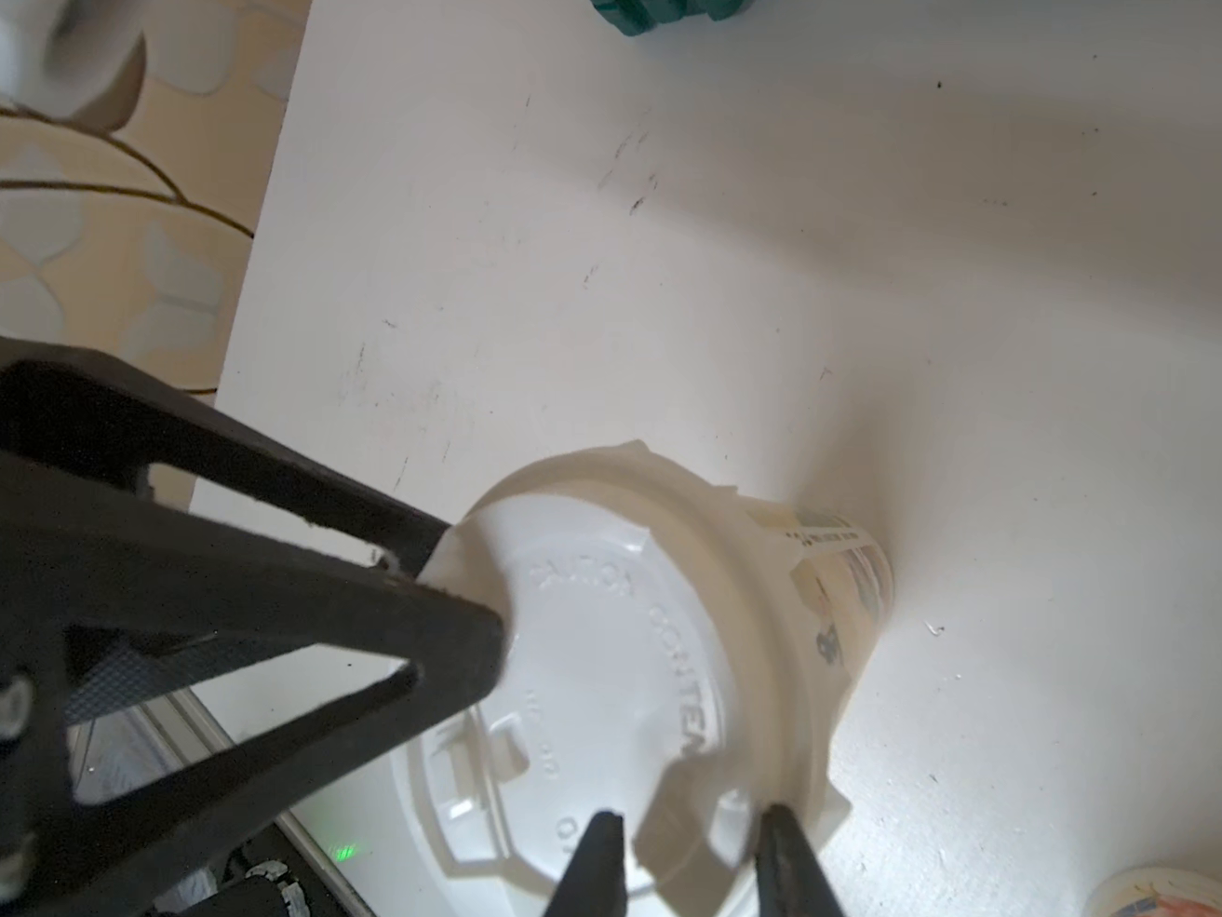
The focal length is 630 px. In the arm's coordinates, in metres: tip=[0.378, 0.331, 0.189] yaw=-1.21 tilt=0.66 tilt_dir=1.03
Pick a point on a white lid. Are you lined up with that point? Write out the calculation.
White lid: pixel (642, 714)
Where the gripper would land if it went straight down: (702, 827)
Offset right in the picture ≈ -0.013 m
Offset up in the picture ≈ 0.014 m
Picture right, in the arm's axes = (cos(yaw), sin(yaw)) = (cos(-1.21), sin(-1.21)) = (0.353, -0.936)
Picture up, in the arm's axes = (-sin(yaw), cos(yaw)) = (0.936, 0.353)
Move = offset right × picture right + offset up × picture up = -0.013 × (0.353, -0.936) + 0.014 × (0.936, 0.353) = (0.009, 0.017) m
Goal = tip + move = (0.378, 0.331) + (0.009, 0.017) = (0.387, 0.348) m
Length of the move = √(0.009² + 0.017²) = 0.019 m
Lined up (within 0.02 m)? 0.019 < 0.02, so yes
